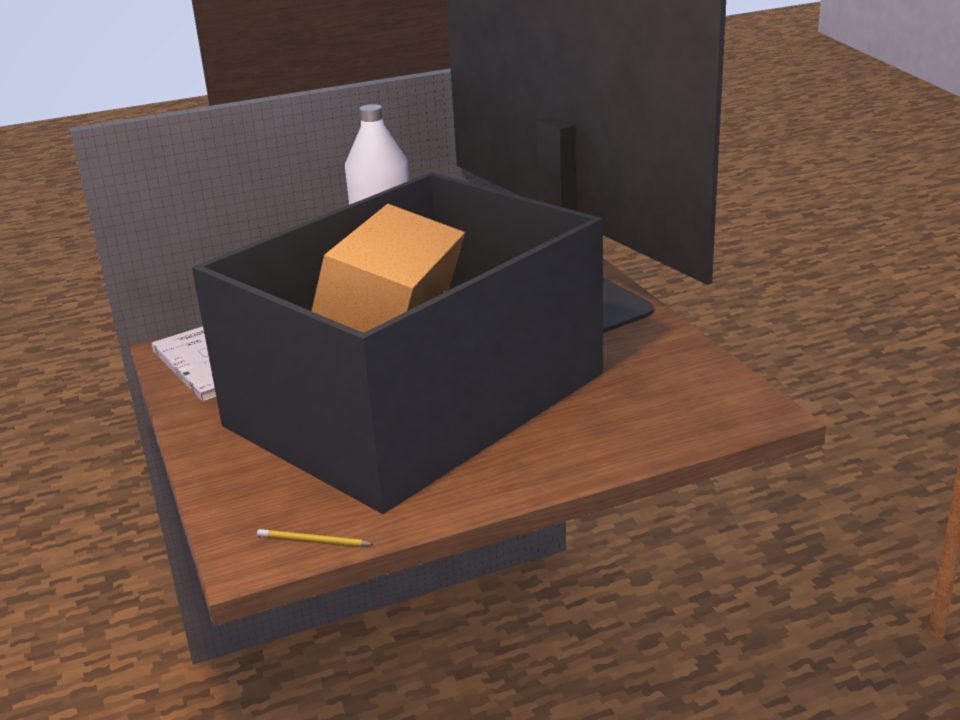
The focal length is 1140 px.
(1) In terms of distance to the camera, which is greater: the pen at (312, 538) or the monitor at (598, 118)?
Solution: the monitor
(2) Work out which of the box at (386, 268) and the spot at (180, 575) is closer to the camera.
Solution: the box at (386, 268)
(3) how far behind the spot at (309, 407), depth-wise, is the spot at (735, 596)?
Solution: roughly 92 cm
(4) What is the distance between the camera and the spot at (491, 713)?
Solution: roughly 197 cm
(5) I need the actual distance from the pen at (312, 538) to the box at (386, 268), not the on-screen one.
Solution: roughly 31 cm
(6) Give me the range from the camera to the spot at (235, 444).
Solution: roughly 141 cm
